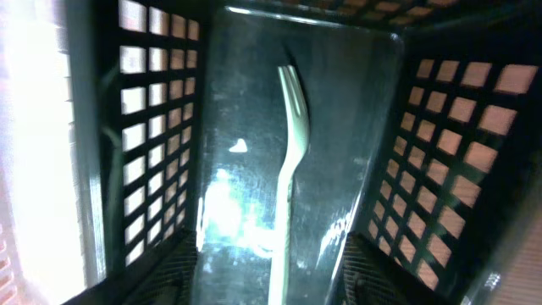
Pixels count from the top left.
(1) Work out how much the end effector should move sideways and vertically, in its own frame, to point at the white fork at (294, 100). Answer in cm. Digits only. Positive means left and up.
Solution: [-1.3, 3.5]
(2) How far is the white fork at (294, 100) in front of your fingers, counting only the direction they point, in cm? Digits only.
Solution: 7.3
